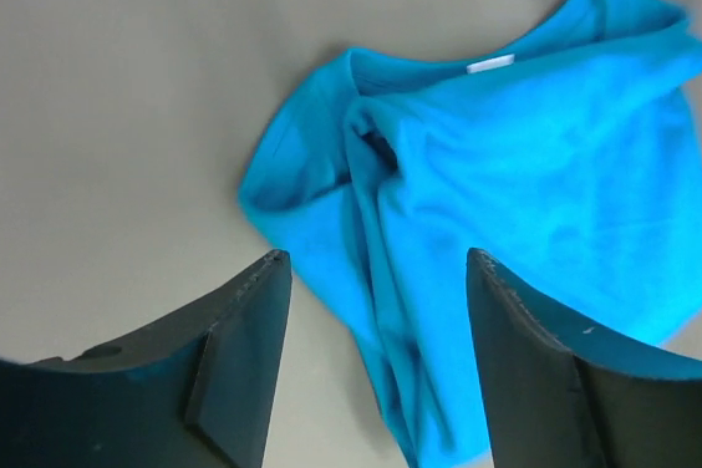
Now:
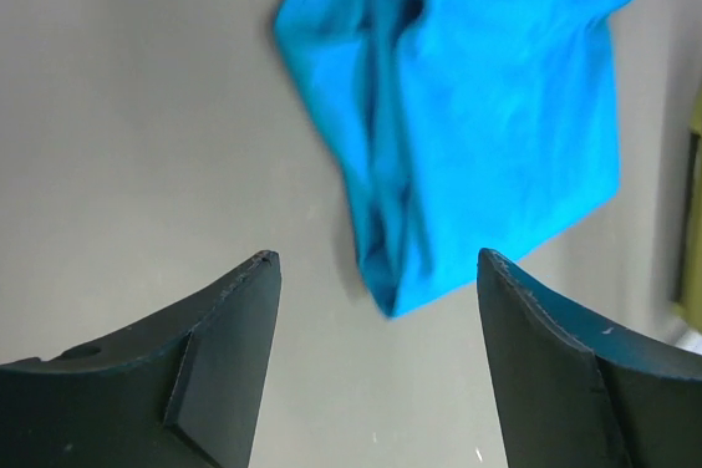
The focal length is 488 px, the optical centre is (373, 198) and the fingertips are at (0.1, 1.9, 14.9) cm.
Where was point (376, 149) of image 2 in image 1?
[377, 303]
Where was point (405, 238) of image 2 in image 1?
[419, 401]
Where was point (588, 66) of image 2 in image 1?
[661, 149]
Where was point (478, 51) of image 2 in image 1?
[494, 173]
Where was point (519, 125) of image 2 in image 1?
[566, 242]
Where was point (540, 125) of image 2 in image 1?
[598, 236]
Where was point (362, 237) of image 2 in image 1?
[380, 389]
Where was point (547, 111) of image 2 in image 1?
[605, 218]
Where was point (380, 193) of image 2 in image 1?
[387, 349]
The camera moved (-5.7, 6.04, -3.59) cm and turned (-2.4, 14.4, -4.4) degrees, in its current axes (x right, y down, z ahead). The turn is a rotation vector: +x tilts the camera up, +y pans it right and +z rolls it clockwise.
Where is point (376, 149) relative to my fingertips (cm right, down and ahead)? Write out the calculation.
Match in image 1: (377, 303)
Lens distortion: small
Without the rotation = (377, 303) rotated by (2.4, -14.4, 4.4) degrees = (245, 280)
Parallax in x = 245 - 376 = -131 px
Pixels from centre = 245 - 373 = -128 px
Depth = (focal length * move right - pixels from centre * move ahead) / parallax = (488 * (-5.7) - (-128) * (-3.59)) / (-131) = (-2781.6 - 459.52) / (-131) = -3241.12 / (-131) = 24.7 cm
Right of the camera = (x - centre x) * depth / focal length = (376 - 373) * 24.7 / 488 = 0.2 cm
Down from the camera = (y - centre y) * depth / focal length = (149 - 198) * 24.7 / 488 = -2.5 cm
Offset = (right, down, depth) - fingertips = (0.2, -2.5, 24.7) - (0.1, 1.9, 14.9) = (0.1, -4.4, 9.8) cm
Between the fingers? no
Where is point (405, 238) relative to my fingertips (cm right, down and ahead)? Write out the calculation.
Match in image 1: (419, 401)
Lens distortion: small
Without the rotation = (419, 401) rotated by (2.4, -14.4, 4.4) degrees = (281, 378)
Parallax in y = 378 - 238 = 140 px
Pixels from centre = 378 - 198 = 180 px
Depth = (focal length * move down - pixels from centre * move ahead) / parallax = (488 * 6.04 - 180 * (-3.59)) / 140 = (2947.52 - (-646.2)) / 140 = 3593.72 / 140 = 25.7 cm
Right of the camera = (x - centre x) * depth / focal length = (405 - 373) * 25.7 / 488 = 1.7 cm
Down from the camera = (y - centre y) * depth / focal length = (238 - 198) * 25.7 / 488 = 2.1 cm
Offset = (right, down, depth) - fingertips = (1.7, 2.1, 25.7) - (0.1, 1.9, 14.9) = (1.6, 0.2, 10.8) cm
Between the fingers? no
